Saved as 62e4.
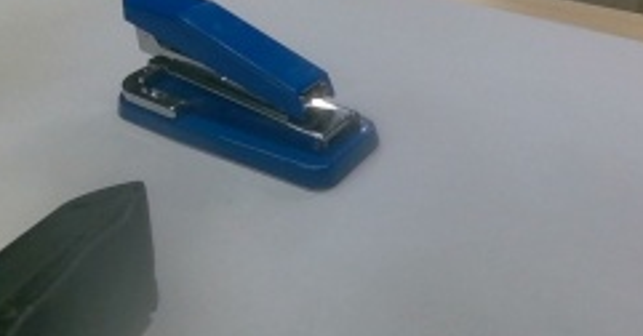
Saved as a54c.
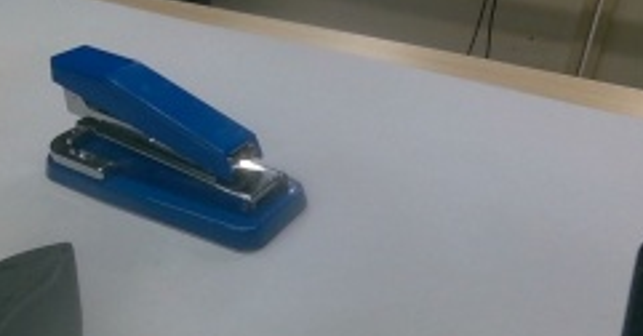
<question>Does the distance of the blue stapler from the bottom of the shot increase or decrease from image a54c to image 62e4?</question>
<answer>Increase</answer>
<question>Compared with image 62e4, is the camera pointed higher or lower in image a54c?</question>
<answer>Higher</answer>
